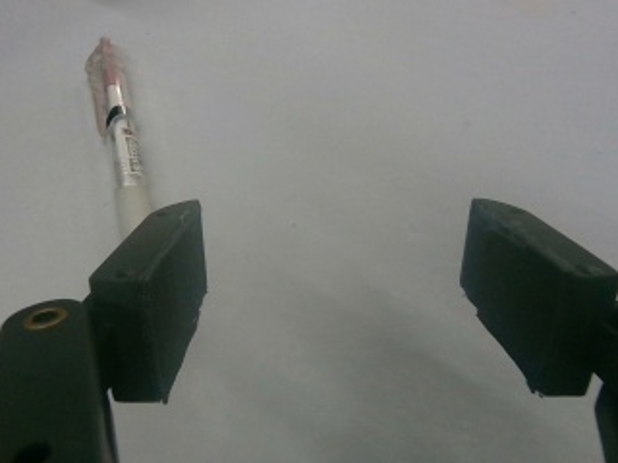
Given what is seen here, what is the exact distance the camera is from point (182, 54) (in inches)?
7.83

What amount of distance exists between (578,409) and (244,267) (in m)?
0.107

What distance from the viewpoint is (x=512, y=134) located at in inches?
6.66

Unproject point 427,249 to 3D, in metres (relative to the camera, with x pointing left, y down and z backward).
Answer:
(-0.040, 0.006, -0.144)

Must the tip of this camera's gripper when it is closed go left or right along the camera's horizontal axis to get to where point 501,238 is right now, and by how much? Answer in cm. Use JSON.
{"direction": "right", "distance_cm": 3.2}

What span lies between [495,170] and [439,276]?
0.052 meters

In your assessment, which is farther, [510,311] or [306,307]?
[306,307]

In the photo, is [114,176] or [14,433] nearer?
[14,433]

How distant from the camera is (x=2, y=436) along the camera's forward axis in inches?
1.87

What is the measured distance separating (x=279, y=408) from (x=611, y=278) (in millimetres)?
88

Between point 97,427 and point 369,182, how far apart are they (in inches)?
4.99

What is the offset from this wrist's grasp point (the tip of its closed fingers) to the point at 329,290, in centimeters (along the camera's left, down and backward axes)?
(0.1, 1.3, -2.5)

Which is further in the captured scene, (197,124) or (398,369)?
(197,124)

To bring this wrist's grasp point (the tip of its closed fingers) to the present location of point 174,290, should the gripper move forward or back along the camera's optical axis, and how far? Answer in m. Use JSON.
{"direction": "back", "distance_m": 0.032}

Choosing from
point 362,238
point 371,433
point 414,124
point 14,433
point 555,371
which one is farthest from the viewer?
point 414,124

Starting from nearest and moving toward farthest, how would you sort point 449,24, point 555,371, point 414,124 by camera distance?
point 555,371 < point 414,124 < point 449,24

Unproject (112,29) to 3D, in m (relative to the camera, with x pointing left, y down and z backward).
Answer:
(0.100, -0.103, -0.211)

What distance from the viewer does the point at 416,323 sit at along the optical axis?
131 mm

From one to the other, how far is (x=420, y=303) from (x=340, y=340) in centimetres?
2.8

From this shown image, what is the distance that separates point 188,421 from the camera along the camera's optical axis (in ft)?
0.387

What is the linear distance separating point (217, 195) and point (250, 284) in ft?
0.127

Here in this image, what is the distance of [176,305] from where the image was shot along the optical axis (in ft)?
0.266

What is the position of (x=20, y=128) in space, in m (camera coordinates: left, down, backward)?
(0.124, -0.044, -0.177)

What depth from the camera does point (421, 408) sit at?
118 mm

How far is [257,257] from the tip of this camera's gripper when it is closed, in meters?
0.040

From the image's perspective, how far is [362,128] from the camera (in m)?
0.172

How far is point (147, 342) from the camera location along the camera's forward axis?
0.069 metres
